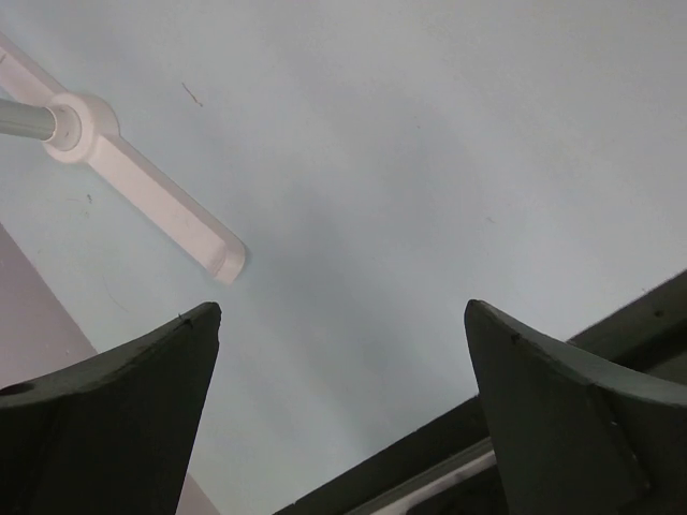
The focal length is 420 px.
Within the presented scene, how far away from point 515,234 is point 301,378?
19.9 centimetres

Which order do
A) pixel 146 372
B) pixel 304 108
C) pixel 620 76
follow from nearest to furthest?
pixel 146 372, pixel 620 76, pixel 304 108

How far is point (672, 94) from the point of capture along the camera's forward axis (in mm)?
241

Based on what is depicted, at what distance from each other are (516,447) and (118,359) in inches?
3.87

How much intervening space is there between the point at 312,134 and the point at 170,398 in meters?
0.235

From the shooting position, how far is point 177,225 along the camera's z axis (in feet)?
1.079

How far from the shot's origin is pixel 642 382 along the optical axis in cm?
7.6

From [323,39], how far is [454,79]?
0.314ft

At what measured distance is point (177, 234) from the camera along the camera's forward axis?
0.330m

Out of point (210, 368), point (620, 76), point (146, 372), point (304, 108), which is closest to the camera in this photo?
point (146, 372)

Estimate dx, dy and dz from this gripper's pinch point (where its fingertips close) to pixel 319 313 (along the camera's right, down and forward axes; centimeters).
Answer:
(-2.0, 2.4, 17.9)

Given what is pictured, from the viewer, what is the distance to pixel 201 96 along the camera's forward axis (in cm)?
32.4

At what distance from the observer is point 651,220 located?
255 mm

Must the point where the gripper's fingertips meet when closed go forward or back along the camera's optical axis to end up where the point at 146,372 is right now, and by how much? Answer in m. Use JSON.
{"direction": "back", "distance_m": 0.054}

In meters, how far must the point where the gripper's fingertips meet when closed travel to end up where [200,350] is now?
0.049

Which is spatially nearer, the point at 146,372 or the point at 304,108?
the point at 146,372

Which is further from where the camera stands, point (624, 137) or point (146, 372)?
point (624, 137)

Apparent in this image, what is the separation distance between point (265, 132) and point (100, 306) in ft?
0.757

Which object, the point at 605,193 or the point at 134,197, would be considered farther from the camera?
the point at 134,197

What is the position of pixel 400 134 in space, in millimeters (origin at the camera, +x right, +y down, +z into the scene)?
(37, -86, 287)

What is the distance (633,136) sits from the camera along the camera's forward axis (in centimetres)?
25.0

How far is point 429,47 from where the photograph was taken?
0.273 metres

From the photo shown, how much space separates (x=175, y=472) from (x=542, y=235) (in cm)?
24.9

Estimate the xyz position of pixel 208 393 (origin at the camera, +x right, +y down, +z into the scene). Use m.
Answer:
(-0.123, 0.118, 0.371)

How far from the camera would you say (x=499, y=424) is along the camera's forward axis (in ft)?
0.385

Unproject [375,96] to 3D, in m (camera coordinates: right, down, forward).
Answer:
(0.019, -0.113, 0.287)

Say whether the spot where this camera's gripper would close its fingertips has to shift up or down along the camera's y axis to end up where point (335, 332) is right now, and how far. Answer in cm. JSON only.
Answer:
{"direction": "down", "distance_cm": 3.8}
